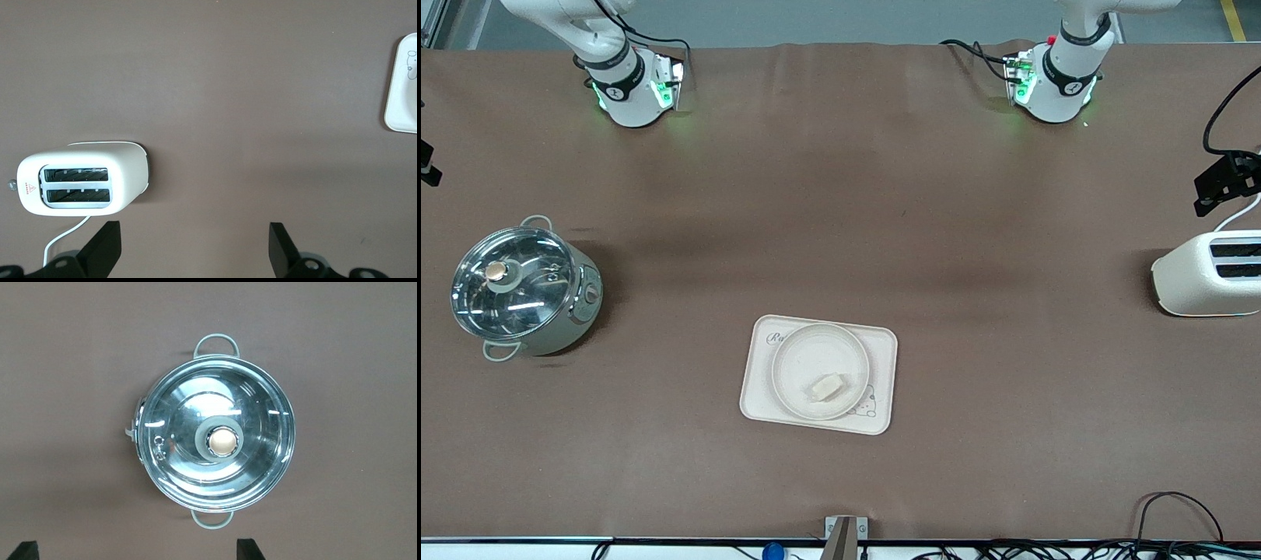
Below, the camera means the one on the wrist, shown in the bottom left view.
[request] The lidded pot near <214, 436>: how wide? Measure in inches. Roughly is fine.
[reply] 10in.
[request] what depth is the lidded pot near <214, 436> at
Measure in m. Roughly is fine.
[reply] 0.51m.
